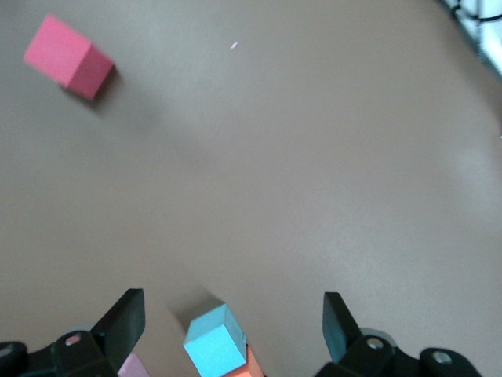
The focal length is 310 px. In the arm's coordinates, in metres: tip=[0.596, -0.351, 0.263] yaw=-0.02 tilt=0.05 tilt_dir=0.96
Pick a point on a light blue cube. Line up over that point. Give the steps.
Light blue cube: at (214, 342)
Going straight down, the gripper lands at: (241, 227)
Error right in the picture ≈ -0.035 m
Error up in the picture ≈ -0.133 m
Picture right, in the arm's axes = (cos(yaw), sin(yaw)) = (cos(-0.02), sin(-0.02)) = (1.000, -0.020)
Picture up, in the arm's axes = (-sin(yaw), cos(yaw)) = (0.020, 1.000)
Move = error right × picture right + error up × picture up = -0.035 × (1.000, -0.020) + (-0.133) × (0.020, 1.000) = (-0.038, -0.132) m
Target = tip + move = (0.596, -0.351) + (-0.038, -0.132) = (0.558, -0.483) m
Length of the move = √((-0.038)² + (-0.132)²) = 0.137 m
Lined up before moving (within 0.02 m)? 0.137 ≥ 0.02, so no
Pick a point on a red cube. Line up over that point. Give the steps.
Red cube: at (68, 56)
Going straight down, the gripper lands at: (241, 227)
Error right in the picture ≈ -0.198 m
Error up in the picture ≈ 0.214 m
Picture right, in the arm's axes = (cos(yaw), sin(yaw)) = (cos(-0.02), sin(-0.02)) = (1.000, -0.020)
Picture up, in the arm's axes = (-sin(yaw), cos(yaw)) = (0.020, 1.000)
Move = error right × picture right + error up × picture up = -0.198 × (1.000, -0.020) + 0.214 × (0.020, 1.000) = (-0.194, 0.218) m
Target = tip + move = (0.596, -0.351) + (-0.194, 0.218) = (0.402, -0.133) m
Length of the move = √((-0.194)² + 0.218²) = 0.292 m
Lined up before moving (within 0.02 m)? 0.292 ≥ 0.02, so no
